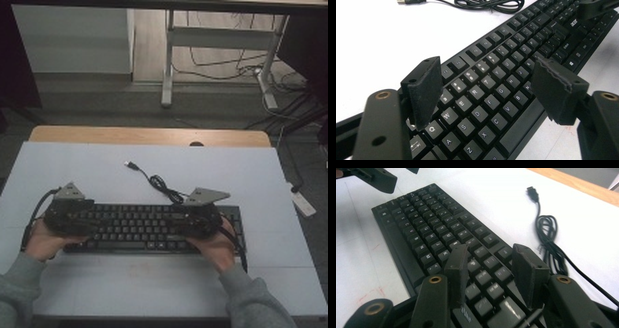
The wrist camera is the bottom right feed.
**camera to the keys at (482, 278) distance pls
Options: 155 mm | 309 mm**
155 mm

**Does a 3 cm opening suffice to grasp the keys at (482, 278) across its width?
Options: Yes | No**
Yes

